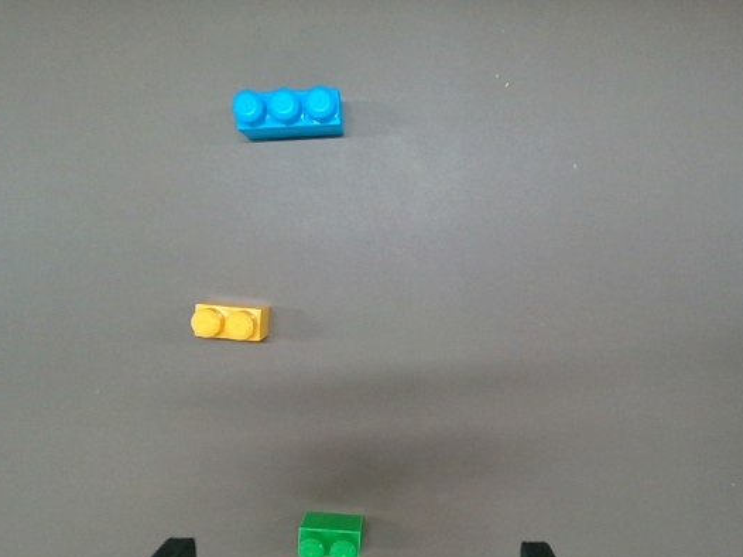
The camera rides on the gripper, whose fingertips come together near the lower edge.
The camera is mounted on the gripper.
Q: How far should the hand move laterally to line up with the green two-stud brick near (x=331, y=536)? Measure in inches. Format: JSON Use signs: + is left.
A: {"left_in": 2.2}
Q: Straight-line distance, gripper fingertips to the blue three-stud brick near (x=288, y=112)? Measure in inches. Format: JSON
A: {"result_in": 16.6}
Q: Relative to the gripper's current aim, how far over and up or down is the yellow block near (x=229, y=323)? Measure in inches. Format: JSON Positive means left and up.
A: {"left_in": 5.7, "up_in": 2.1}
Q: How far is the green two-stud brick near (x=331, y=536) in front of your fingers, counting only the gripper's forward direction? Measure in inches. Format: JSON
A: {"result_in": 15.0}
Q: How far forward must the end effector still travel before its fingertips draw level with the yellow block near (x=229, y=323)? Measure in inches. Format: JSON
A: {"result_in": 13.9}
